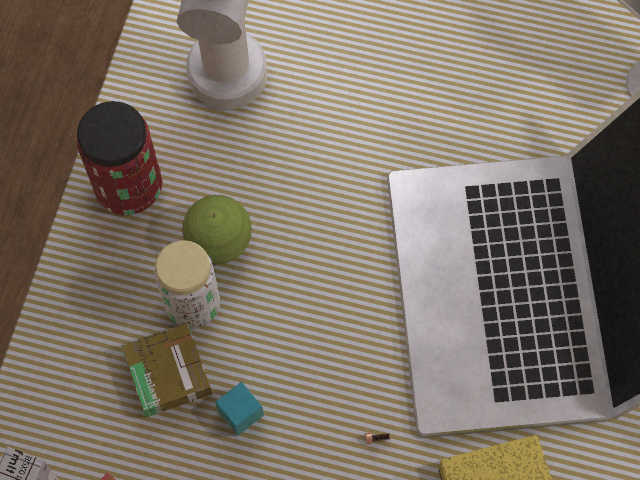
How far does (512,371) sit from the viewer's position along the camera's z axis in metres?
1.660

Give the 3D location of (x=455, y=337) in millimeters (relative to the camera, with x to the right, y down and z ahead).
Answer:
(153, 110, 1677)

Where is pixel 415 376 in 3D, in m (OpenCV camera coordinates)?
(0.106, 0.152, 1.661)

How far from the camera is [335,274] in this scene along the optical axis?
1721 millimetres

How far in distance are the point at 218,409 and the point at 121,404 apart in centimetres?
11.3

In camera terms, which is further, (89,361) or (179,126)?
(179,126)

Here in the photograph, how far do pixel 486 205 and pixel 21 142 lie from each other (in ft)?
3.966

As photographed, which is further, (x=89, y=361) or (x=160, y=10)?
(x=160, y=10)

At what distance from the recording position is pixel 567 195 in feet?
5.713

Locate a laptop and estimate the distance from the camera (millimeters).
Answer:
(523, 285), 1699 millimeters

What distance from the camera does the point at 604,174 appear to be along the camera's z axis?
167.8 cm

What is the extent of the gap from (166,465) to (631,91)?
0.710 m

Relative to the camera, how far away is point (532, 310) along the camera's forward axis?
168.8 cm

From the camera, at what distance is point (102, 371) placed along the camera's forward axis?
5.514ft

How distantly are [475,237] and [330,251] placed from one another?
169 mm

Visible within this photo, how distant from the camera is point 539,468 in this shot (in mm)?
1595

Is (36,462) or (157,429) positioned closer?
(36,462)

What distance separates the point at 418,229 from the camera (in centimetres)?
172.8
